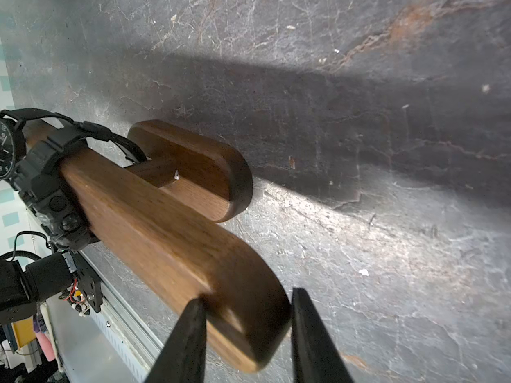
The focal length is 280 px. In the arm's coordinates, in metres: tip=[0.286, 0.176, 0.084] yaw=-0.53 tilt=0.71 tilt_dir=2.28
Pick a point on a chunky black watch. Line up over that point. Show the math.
Chunky black watch: at (28, 171)
Spot straight below the gripper: (243, 319)
Gap right in the image ≈ -0.137 m
Gap up in the image ≈ 0.030 m
Image right, in the arm's axes = (cos(yaw), sin(yaw)) = (cos(-0.53), sin(-0.53)) = (0.863, -0.506)
Image up, in the arm's axes = (-sin(yaw), cos(yaw)) = (0.506, 0.863)
Move = gap right * image right + gap up * image up = -0.137 * (0.863, -0.506) + 0.030 * (0.506, 0.863) = (-0.103, 0.095) m
Target = tip + move = (0.286, 0.176) + (-0.103, 0.095) = (0.183, 0.271) m
Distance to move = sqrt((-0.103)^2 + 0.095^2) = 0.140 m
Lined up before the move (within 0.02 m)? 0.140 >= 0.02, so no
